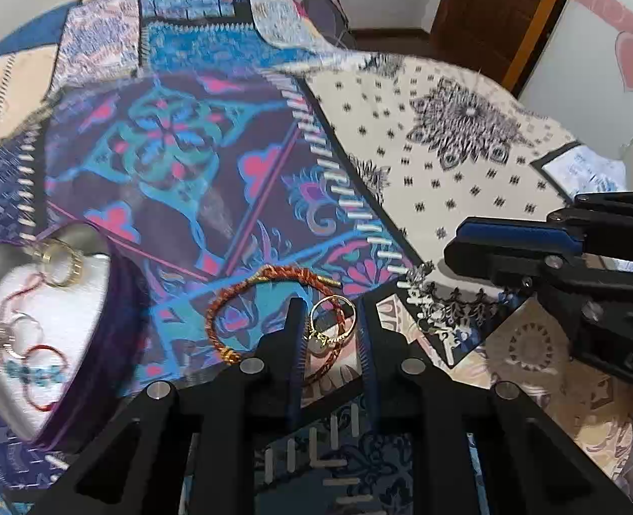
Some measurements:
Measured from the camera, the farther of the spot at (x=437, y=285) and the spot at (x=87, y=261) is the spot at (x=437, y=285).
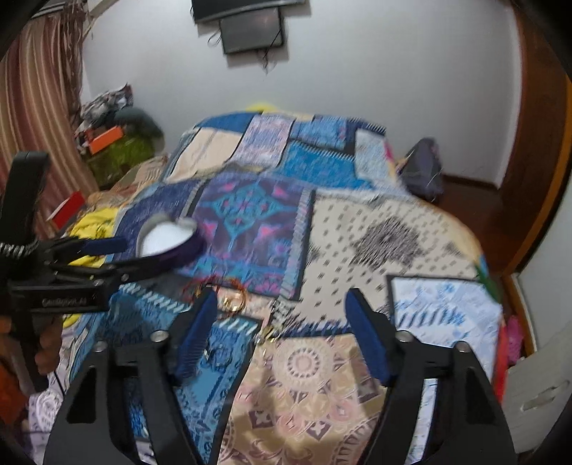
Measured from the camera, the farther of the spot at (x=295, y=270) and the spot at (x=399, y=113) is the spot at (x=399, y=113).
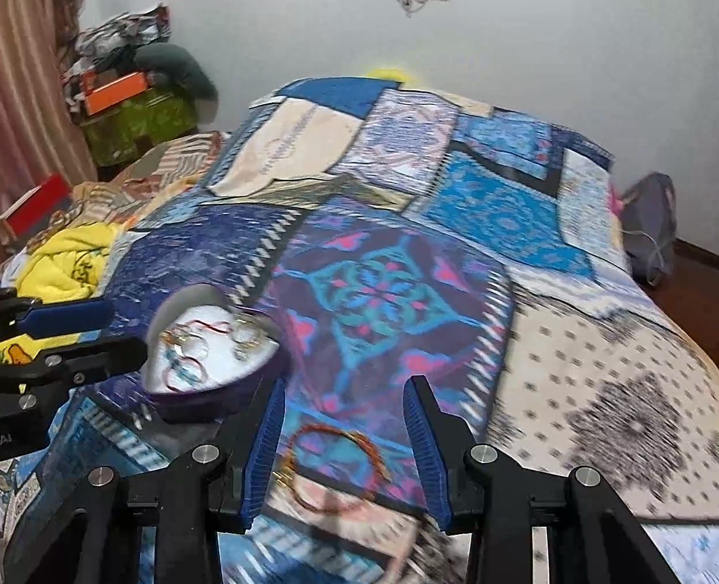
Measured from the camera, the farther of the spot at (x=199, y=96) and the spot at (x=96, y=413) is the spot at (x=199, y=96).
